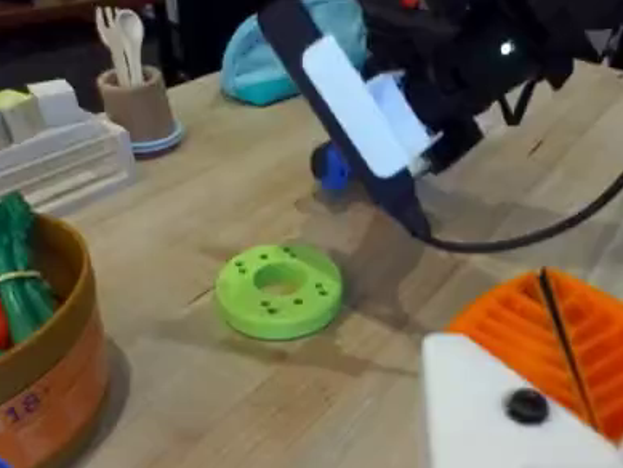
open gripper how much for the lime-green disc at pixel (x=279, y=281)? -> 8.6 cm
